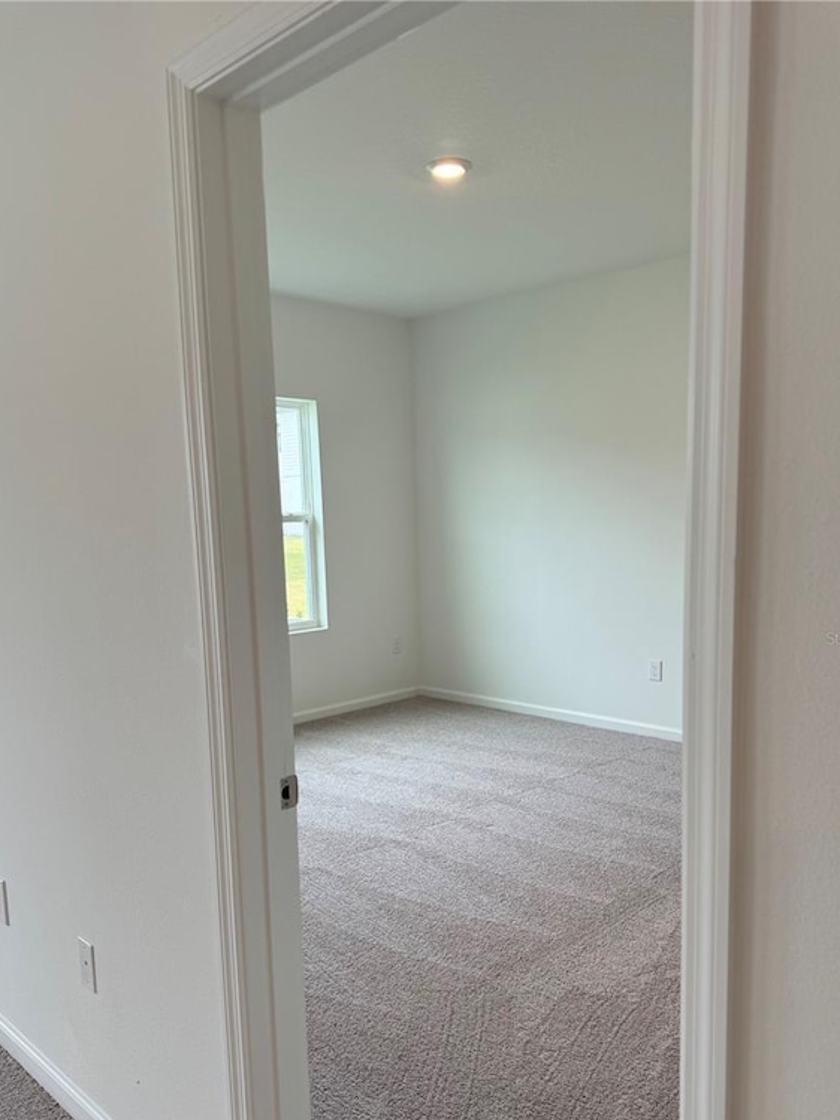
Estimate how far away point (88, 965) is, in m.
1.875
